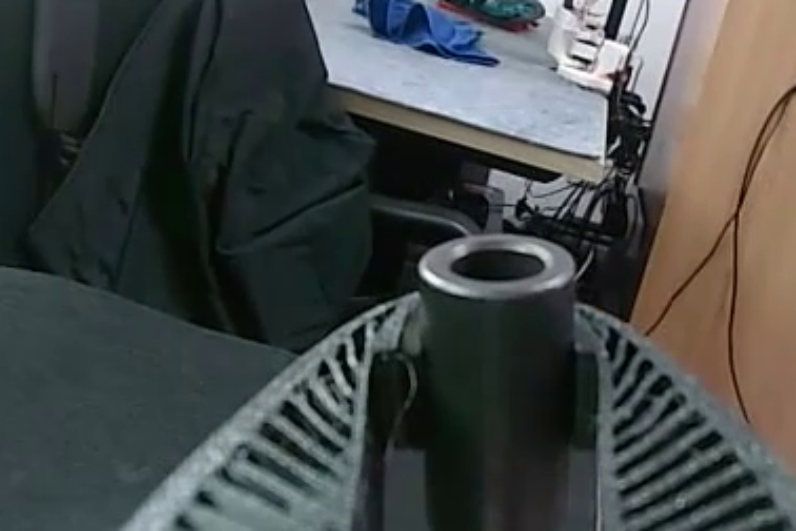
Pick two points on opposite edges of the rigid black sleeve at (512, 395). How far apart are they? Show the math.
Real size ≈ 2.0 cm
Edges: (418, 395), (575, 395)
Apparent size = 575 − 418 = 157 px
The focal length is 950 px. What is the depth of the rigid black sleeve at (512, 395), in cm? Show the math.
Depth = focal length × real size ÷ apparent size = 950 × 2.0 ÷ 157 = 12.1 cm
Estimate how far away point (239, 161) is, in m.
0.746
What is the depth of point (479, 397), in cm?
11.8
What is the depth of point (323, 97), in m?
0.802
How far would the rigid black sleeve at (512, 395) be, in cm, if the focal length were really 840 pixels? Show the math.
Depth = focal length × real size ÷ apparent size = 840 × 2.0 ÷ 157 = 10.7 cm
